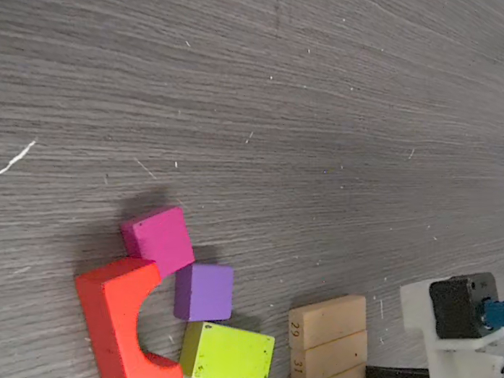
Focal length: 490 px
Input: If the magenta cube at pixel x=153, y=236 slid sideways at a constant speed, which way, left or right, would get it out of the photo sooner?
Output: left
Input: The magenta cube at pixel x=153, y=236 would linger in the frame longest under a pan in which direction, right or left?
Output: left
